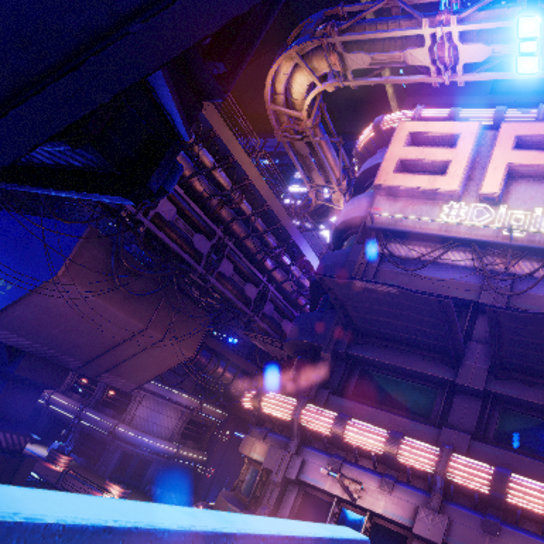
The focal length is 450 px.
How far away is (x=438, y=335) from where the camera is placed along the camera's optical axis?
13.6 metres

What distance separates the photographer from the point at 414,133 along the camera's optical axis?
59.1ft

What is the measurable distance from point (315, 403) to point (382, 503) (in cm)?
399

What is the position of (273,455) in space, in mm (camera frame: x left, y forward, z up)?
(-116, 15332, -6398)

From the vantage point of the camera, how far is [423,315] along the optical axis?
12815mm

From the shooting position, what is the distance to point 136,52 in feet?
5.69

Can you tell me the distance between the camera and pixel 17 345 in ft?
77.6

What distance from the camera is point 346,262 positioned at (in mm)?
18154

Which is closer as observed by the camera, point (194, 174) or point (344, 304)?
point (344, 304)

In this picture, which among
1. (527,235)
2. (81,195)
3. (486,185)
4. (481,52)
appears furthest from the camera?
(481,52)

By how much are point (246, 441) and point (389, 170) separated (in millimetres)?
11881

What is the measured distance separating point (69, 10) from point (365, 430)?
1391cm

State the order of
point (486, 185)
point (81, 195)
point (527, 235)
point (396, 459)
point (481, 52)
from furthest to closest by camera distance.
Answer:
point (481, 52) → point (486, 185) → point (527, 235) → point (396, 459) → point (81, 195)

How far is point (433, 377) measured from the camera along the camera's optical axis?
14.6 meters

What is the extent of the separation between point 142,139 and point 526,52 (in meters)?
4.55

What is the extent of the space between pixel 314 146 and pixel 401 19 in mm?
9179

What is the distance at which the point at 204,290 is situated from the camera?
2526 cm

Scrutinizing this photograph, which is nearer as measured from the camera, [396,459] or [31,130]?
[31,130]

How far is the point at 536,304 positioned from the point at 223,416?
38202 mm

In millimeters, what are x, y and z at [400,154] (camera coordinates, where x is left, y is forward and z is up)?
(-5172, 17734, 4580)

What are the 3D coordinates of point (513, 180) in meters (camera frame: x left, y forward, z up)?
(-8.76, 15.59, 3.29)

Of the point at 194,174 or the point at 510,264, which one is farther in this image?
the point at 194,174

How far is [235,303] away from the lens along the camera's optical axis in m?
25.8
